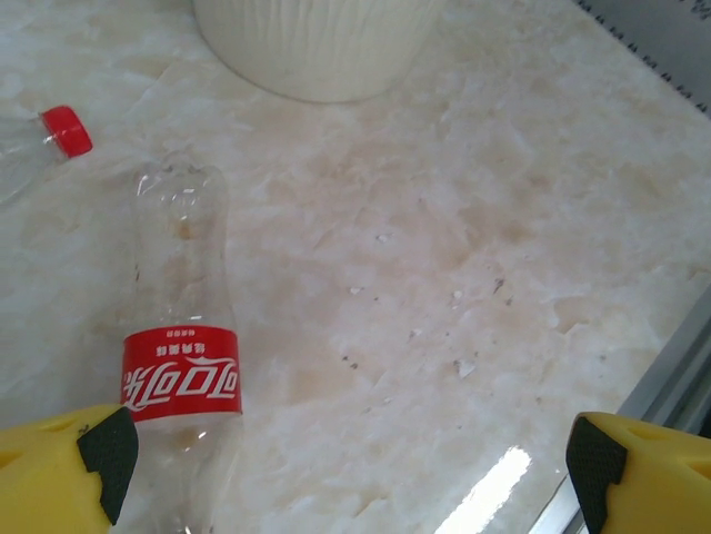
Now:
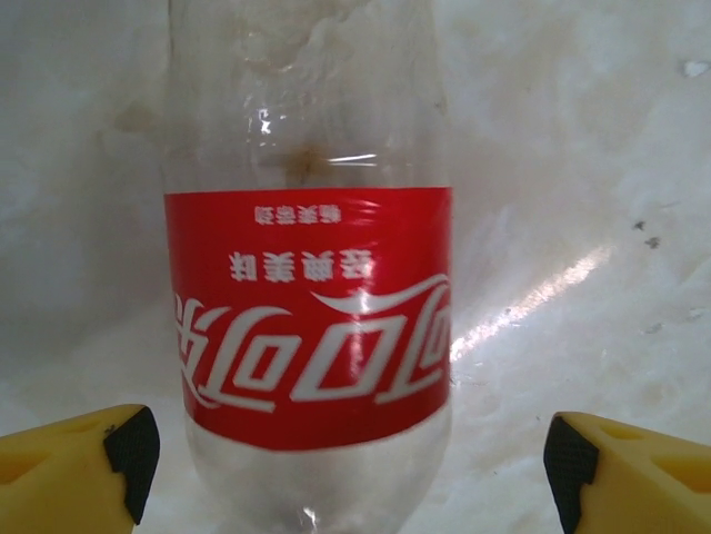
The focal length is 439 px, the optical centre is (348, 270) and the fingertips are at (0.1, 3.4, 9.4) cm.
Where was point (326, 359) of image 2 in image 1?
[189, 379]
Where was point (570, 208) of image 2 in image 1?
[308, 353]
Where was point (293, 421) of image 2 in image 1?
[177, 404]
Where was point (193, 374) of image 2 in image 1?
[134, 400]
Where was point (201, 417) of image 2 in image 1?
[137, 417]
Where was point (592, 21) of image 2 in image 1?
[304, 276]
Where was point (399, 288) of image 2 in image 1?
[214, 358]
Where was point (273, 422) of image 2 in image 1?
[169, 405]
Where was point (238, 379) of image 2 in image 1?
[156, 391]
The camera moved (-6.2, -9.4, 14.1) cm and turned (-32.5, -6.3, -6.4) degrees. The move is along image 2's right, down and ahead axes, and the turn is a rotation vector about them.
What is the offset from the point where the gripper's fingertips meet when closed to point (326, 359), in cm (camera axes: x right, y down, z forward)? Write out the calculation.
Same point in image 1: (189, 379)
Lens distortion: small
With the camera's turn undone = (189, 379) rotated by (32.5, 6.3, 6.4) degrees = (242, 107)
Shift in y = 107 - 359 = -252 px
Pixels from centre = 107 - 270 = -163 px
Depth = (focal length * move down - pixels from centre * move ahead) / shift = (439 * (-9.4) - (-163) * 14.1) / (-252) = (-4126.6 - (-2298.3)) / (-252) = -1828.3 / (-252) = 7.3 cm
Right of the camera = (x - centre x) * depth / focal length = (326 - 348) * 7.3 / 439 = -0.4 cm
Down from the camera = (y - centre y) * depth / focal length = (359 - 270) * 7.3 / 439 = 1.5 cm
Offset = (right, down, depth) - fingertips = (-0.4, 1.5, 7.3) - (0.1, 3.4, 9.4) = (-0.5, -1.9, -2.1) cm
Between the fingers? no
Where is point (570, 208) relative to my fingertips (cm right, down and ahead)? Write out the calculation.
Same point in image 1: (308, 353)
Lens distortion: small
With the camera's turn undone = (308, 353) rotated by (32.5, 6.3, 6.4) degrees = (362, 92)
Shift in x = 362 - 570 = -208 px
Pixels from centre = 362 - 348 = 14 px
Depth = (focal length * move right - pixels from centre * move ahead) / shift = (439 * (-6.2) - 14 * 14.1) / (-208) = (-2721.8 - 197.4) / (-208) = -2919.2 / (-208) = 14.0 cm
Right of the camera = (x - centre x) * depth / focal length = (570 - 348) * 14.0 / 439 = 7.1 cm
Down from the camera = (y - centre y) * depth / focal length = (208 - 270) * 14.0 / 439 = -2.0 cm
Offset = (right, down, depth) - fingertips = (7.1, -2.0, 14.0) - (0.1, 3.4, 9.4) = (7.0, -5.4, 4.6) cm
Between the fingers? no
